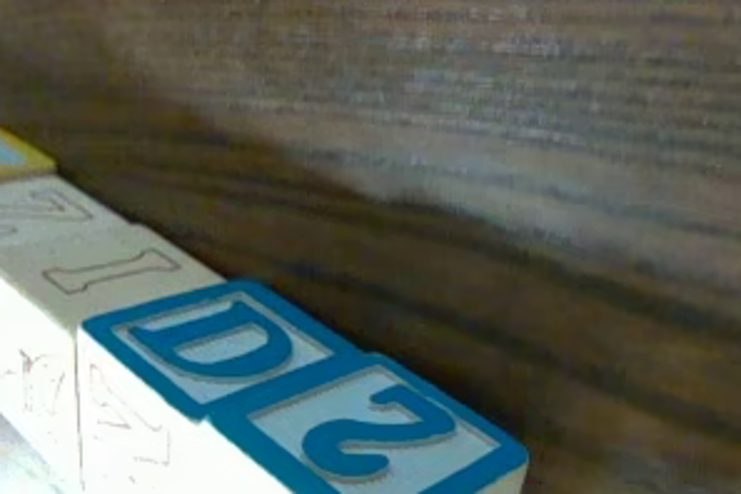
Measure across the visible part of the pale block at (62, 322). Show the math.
Physical size ~ 3.9 cm
Opposite edges: (0, 408), (133, 227)
Size in pixels = sqrt((133 - 0)**2 + (408 - 227)**2) = 225 px
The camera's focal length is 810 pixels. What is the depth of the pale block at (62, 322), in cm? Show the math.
Depth = focal length * physical size / size in pixels = 810 * 3.9 / 225 = 14.0 cm
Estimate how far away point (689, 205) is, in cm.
8.8
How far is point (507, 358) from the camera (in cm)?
10.9
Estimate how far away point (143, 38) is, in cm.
14.3
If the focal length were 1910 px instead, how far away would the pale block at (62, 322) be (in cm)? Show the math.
Depth = focal length * physical size / size in pixels = 1910 * 3.9 / 225 = 33.1 cm
